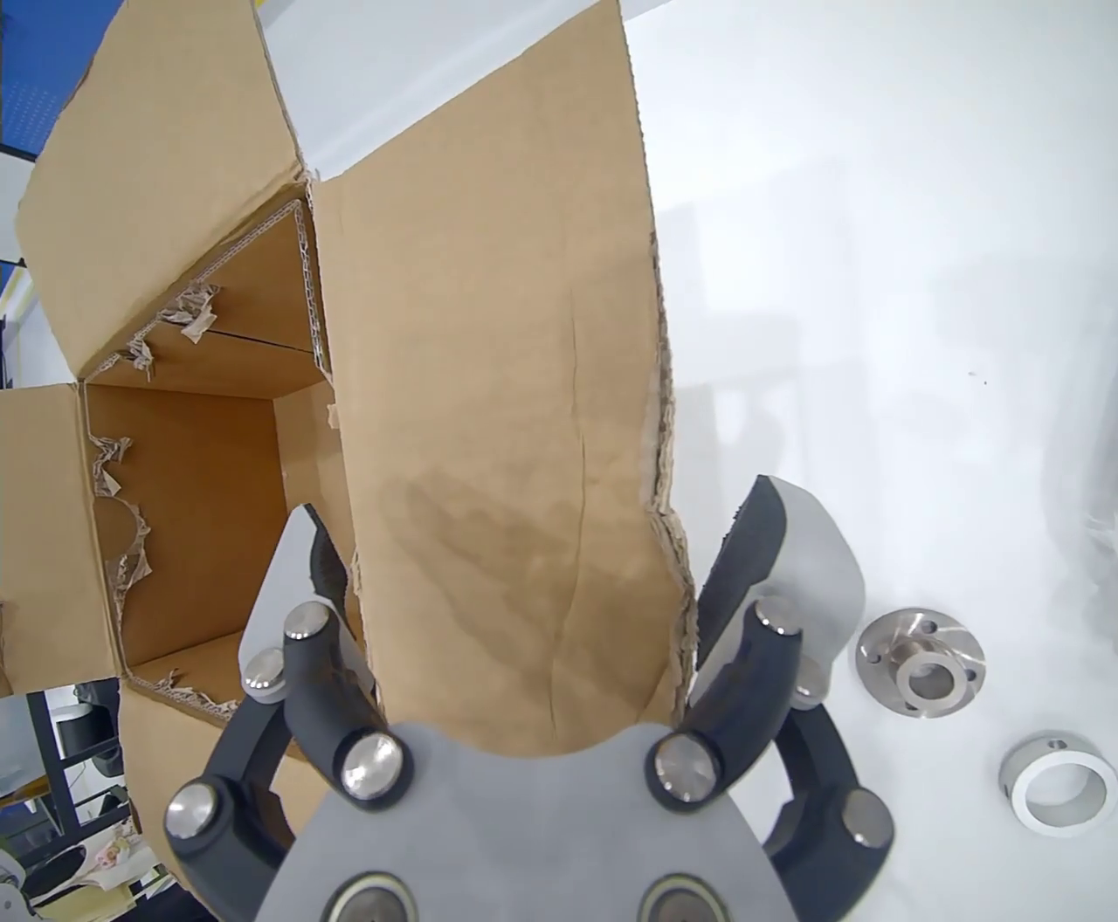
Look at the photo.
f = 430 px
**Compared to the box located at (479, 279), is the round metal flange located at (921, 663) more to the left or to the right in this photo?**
Right.

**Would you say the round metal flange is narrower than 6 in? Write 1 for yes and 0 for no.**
1

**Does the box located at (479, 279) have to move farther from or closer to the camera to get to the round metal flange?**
Farther.

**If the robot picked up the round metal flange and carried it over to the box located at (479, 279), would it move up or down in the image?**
Up.

